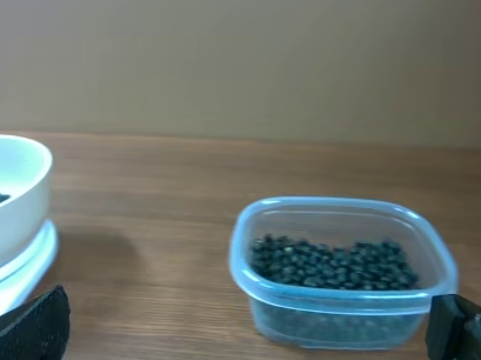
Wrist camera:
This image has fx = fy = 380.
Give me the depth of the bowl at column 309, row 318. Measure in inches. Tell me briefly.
The camera sees the bowl at column 309, row 318 at a depth of 10.2 inches.
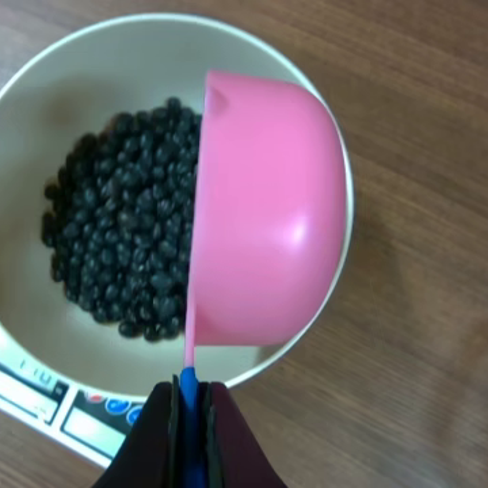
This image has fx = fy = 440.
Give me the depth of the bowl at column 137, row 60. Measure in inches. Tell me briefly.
The camera sees the bowl at column 137, row 60 at a depth of 8.4 inches.
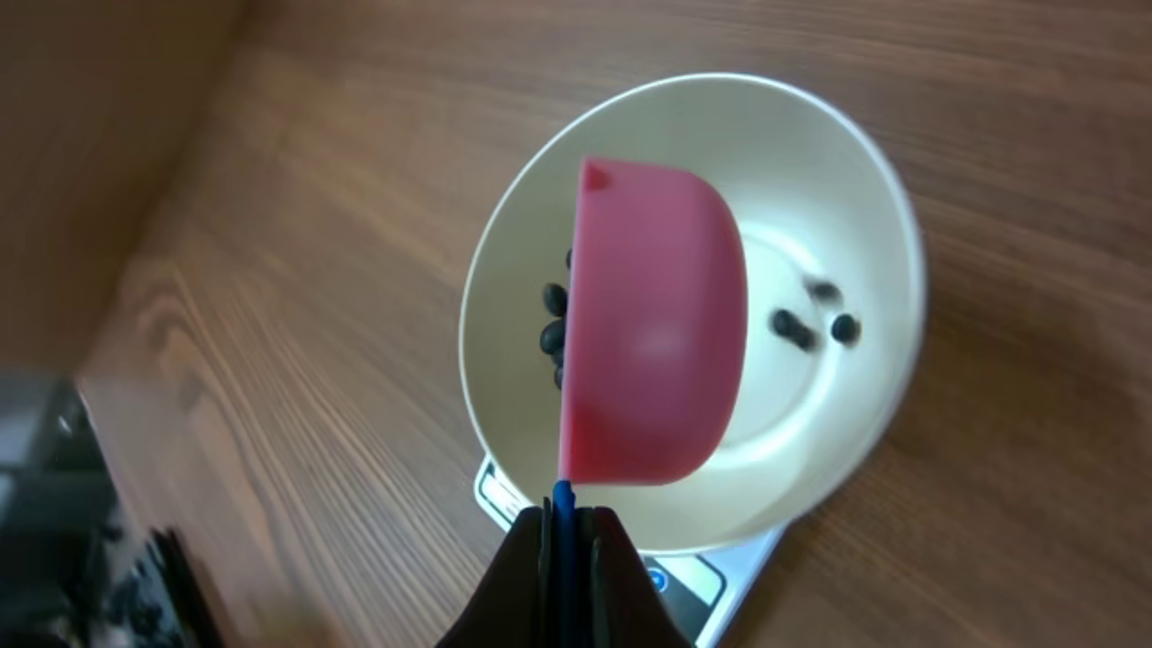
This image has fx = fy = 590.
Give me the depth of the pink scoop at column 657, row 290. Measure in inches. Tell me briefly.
The camera sees the pink scoop at column 657, row 290 at a depth of 3.5 inches.
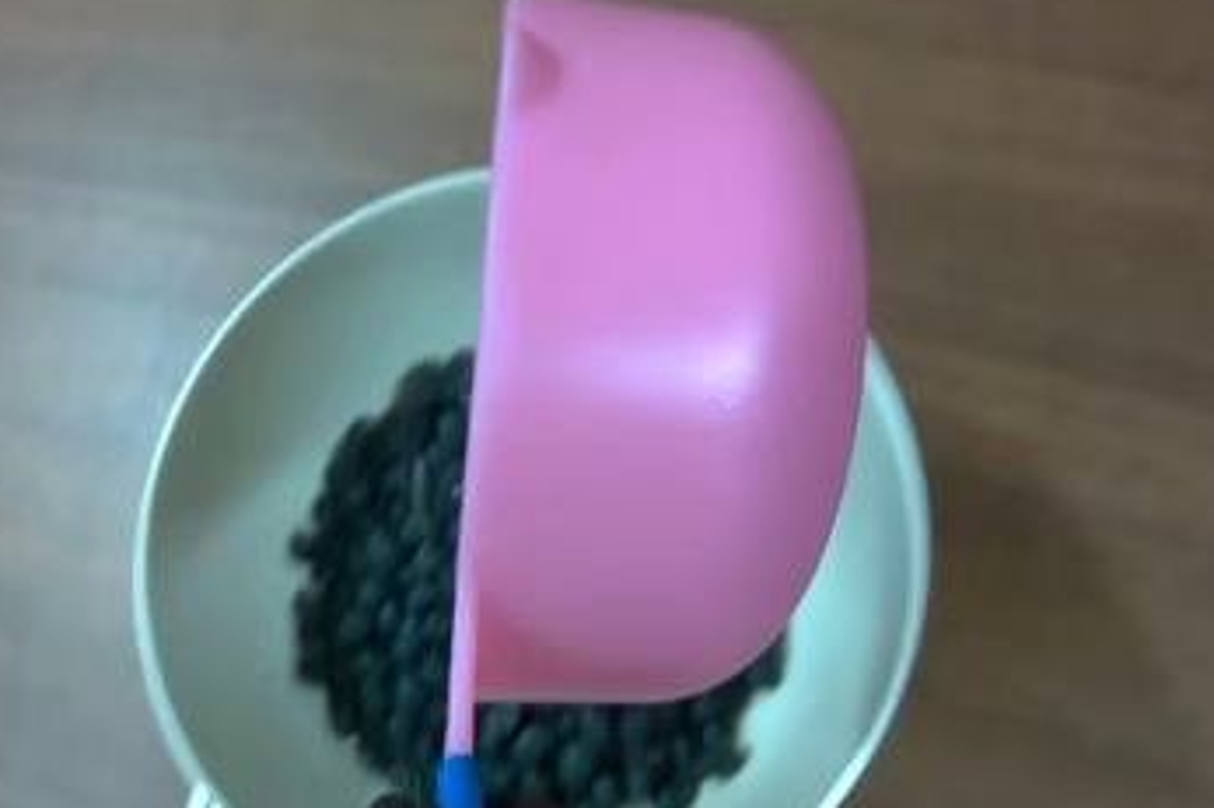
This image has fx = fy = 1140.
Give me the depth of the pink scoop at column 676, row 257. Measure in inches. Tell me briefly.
The camera sees the pink scoop at column 676, row 257 at a depth of 3.5 inches.
